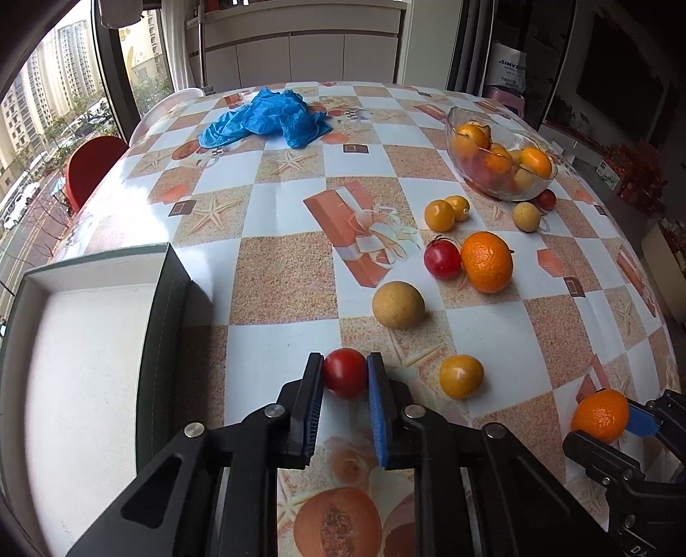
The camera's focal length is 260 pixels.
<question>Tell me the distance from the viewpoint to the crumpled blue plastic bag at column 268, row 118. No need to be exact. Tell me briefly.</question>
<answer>9 inches, roughly.</answer>
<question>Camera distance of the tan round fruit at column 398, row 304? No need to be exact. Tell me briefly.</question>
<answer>Somewhere near 5 inches.</answer>
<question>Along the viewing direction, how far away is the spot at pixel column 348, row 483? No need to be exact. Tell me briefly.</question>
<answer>It's roughly 4 inches from the lens.</answer>
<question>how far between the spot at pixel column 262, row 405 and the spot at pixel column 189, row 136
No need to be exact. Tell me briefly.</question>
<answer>Straight line: 14 inches.</answer>
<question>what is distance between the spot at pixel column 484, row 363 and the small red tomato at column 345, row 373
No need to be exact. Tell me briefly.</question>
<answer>Roughly 3 inches.</answer>
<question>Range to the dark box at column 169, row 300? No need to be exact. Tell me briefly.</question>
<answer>I'd estimate 5 inches.</answer>
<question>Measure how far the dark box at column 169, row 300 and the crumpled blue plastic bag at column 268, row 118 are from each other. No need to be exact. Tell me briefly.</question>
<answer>Roughly 9 inches in a straight line.</answer>
